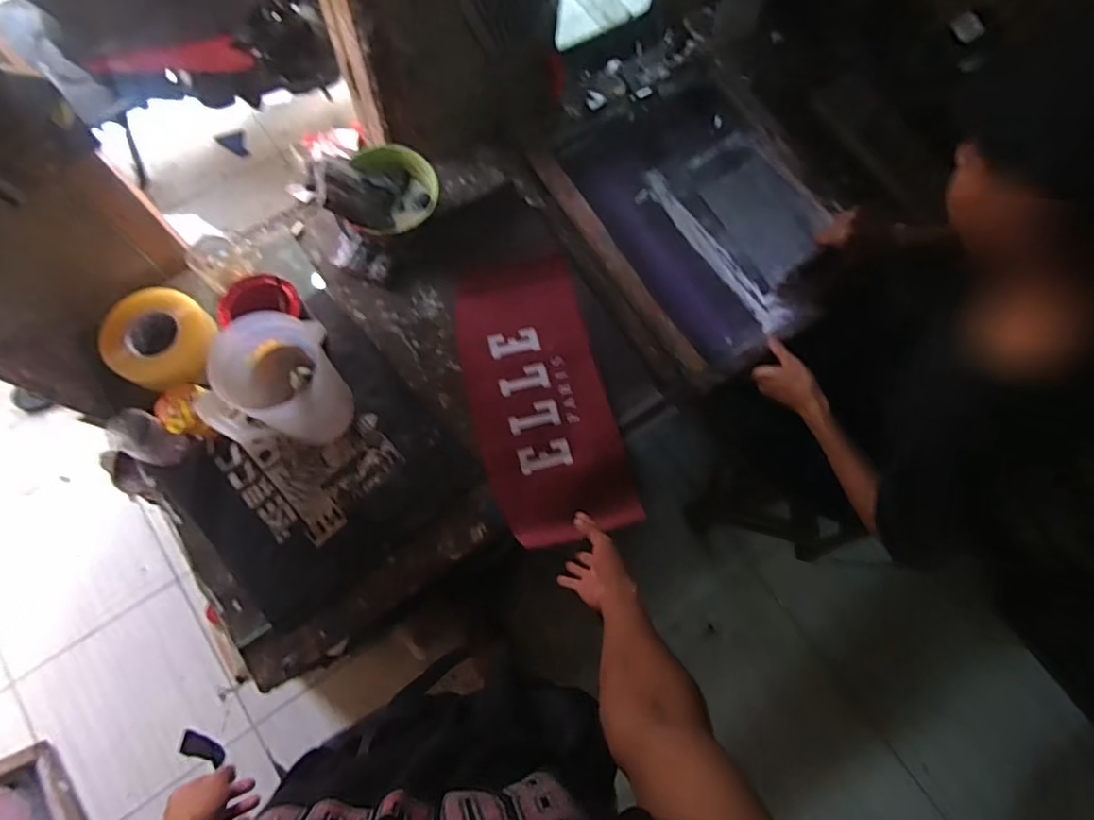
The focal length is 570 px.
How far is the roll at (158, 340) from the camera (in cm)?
90.6
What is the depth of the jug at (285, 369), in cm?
80.9
